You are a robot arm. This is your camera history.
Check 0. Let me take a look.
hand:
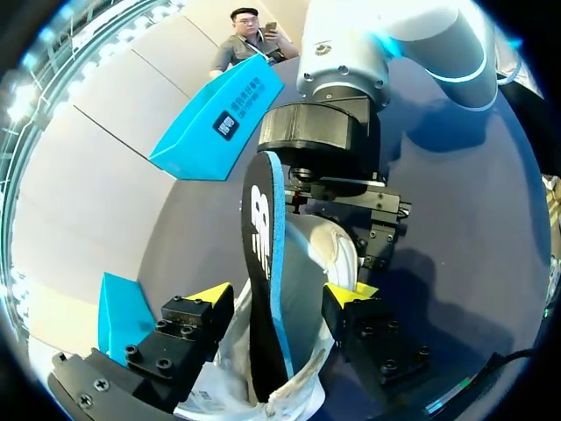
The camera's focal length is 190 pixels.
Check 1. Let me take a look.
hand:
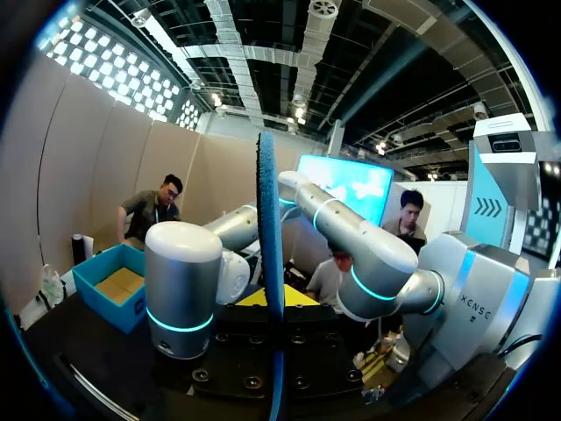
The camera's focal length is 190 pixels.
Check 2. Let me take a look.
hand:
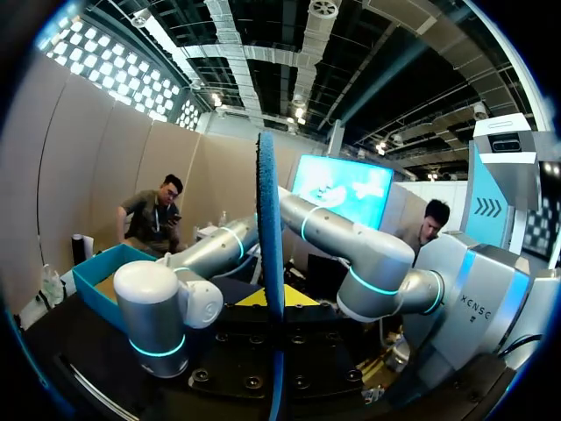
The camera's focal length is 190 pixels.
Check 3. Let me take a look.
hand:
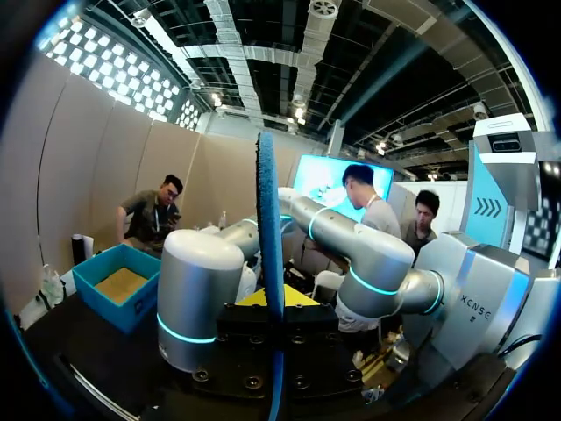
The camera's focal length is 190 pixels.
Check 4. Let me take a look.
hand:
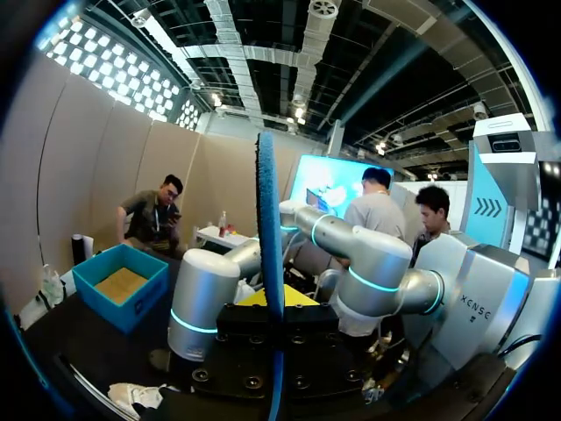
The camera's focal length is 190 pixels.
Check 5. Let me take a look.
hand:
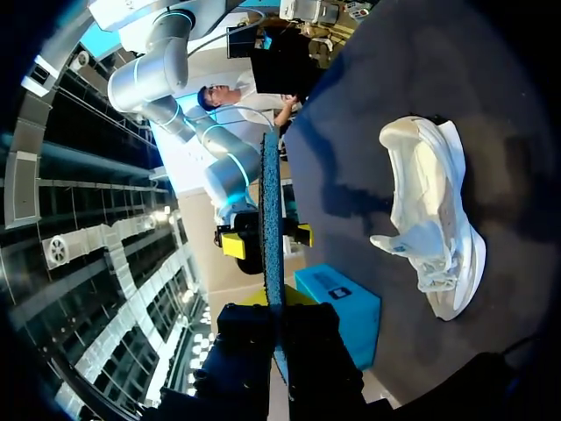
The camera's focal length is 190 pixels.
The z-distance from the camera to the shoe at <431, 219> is 12.2 cm.
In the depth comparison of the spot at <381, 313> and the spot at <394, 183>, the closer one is the spot at <394, 183>.
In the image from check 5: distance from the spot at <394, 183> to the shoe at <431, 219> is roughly 21.7 cm
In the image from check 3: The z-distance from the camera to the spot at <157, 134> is 193.5 cm.
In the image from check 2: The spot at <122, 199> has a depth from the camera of 173.6 cm.
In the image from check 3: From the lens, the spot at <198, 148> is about 243.7 cm away.
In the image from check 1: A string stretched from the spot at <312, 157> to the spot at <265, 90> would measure 466.8 cm.
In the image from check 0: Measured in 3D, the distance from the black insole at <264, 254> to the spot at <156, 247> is 53.0 cm.
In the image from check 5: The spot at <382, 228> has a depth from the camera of 36.8 cm.
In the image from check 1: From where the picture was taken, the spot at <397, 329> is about 153.7 cm away.
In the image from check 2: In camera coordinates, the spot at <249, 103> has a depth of 558.8 cm.
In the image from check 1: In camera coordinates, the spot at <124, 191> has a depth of 173.1 cm.
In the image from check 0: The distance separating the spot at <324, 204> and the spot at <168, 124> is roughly 179.4 cm.
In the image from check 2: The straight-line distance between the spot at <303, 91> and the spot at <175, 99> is 430.1 cm.
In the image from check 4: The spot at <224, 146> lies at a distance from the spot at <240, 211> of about 94.5 cm.
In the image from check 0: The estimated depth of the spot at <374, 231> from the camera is 12.8 cm.
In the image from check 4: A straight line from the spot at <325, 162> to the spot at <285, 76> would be 377.7 cm long.
